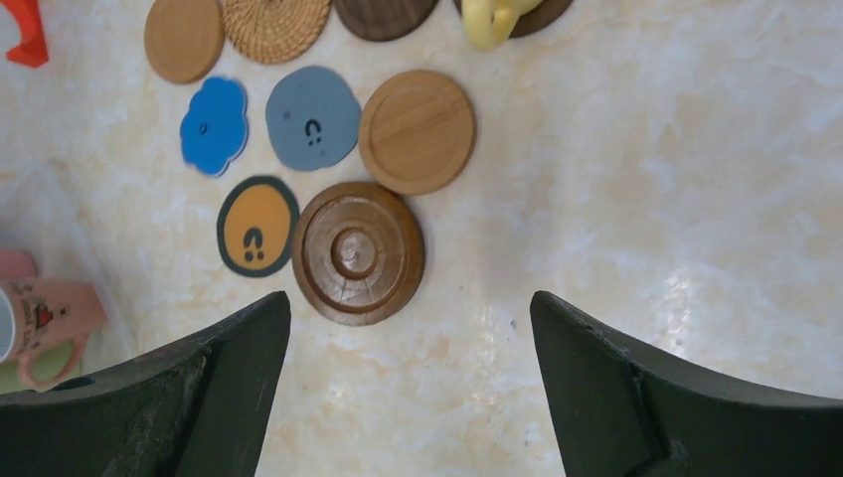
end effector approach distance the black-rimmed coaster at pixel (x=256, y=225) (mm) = 167
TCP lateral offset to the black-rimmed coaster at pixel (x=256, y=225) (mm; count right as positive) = -136
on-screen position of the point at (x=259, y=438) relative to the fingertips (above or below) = below
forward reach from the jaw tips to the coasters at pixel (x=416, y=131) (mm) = 182
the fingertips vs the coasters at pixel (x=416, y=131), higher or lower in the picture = lower
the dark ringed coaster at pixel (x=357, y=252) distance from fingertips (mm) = 188
